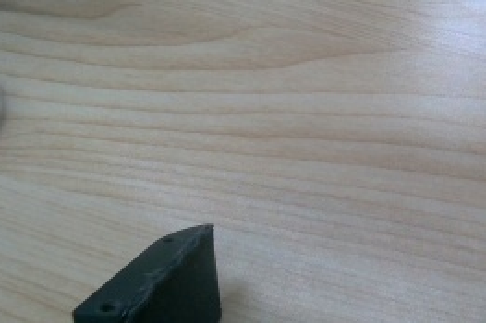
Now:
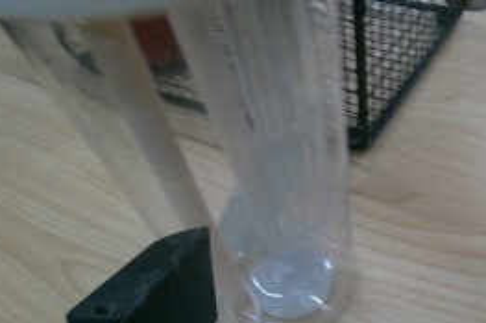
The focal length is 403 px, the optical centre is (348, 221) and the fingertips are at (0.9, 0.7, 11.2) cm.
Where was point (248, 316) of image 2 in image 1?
out of view
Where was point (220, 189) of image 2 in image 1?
out of view
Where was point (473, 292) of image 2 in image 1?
[180, 111]
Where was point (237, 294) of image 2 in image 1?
out of view
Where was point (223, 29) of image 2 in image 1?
out of view
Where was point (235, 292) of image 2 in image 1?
out of view
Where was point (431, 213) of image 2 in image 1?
[140, 24]
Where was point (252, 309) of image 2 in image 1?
out of view
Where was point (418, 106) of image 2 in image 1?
out of view
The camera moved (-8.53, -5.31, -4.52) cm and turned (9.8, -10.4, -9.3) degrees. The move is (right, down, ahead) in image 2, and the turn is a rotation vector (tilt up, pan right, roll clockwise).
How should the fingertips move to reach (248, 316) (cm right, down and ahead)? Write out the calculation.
Same point in image 1: out of view, so can't triangulate
Depth ≈ 18.3 cm
Right of the camera = (x - centre x) · depth / focal length = (248 - 348) · 18.3 / 403 = -4.5 cm
Down from the camera = (y - centre y) · depth / focal length = (316 - 221) · 18.3 / 403 = 4.3 cm
From the fingertips = (right, down, depth) - fingertips = (-4.5, 4.3, 18.3) - (0.9, 0.7, 11.2) = (-5.4, 3.6, 7.1) cm
Is that point where the fingertips would close? no
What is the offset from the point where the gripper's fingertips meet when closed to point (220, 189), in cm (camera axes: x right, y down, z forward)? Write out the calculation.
Same point in image 1: out of view, so can't triangulate
Depth ≈ 24.3 cm
Right of the camera = (x - centre x) · depth / focal length = (220 - 348) · 24.3 / 403 = -7.7 cm
Down from the camera = (y - centre y) · depth / focal length = (189 - 221) · 24.3 / 403 = -1.9 cm
From the fingertips = (right, down, depth) - fingertips = (-7.7, -1.9, 24.3) - (0.9, 0.7, 11.2) = (-8.6, -2.6, 13.1) cm
Is that point where the fingertips would close? no
